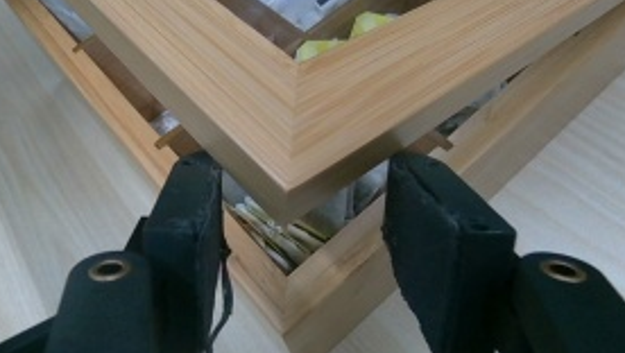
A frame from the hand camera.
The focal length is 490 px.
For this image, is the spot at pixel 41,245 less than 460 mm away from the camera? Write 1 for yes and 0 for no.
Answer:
1
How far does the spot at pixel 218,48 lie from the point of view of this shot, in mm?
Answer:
I'd estimate 92 mm.
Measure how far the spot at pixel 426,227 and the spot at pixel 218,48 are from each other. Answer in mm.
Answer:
50 mm or so.
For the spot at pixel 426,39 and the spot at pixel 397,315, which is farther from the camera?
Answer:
It's the spot at pixel 397,315.
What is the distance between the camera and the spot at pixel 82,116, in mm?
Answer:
Roughly 278 mm from the viewpoint.
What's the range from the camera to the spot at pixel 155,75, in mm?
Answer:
It's about 92 mm away.
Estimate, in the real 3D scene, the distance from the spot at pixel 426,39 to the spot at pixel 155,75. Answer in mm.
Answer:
Roughly 56 mm.
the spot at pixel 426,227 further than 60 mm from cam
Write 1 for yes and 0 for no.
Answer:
1
